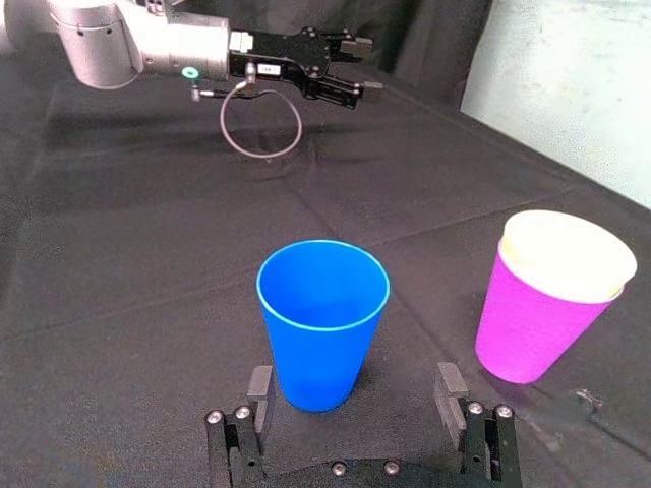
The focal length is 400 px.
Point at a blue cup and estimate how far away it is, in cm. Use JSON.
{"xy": [321, 289], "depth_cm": 23.4}
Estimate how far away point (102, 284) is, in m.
0.30
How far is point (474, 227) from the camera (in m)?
0.39
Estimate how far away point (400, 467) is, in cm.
11.9
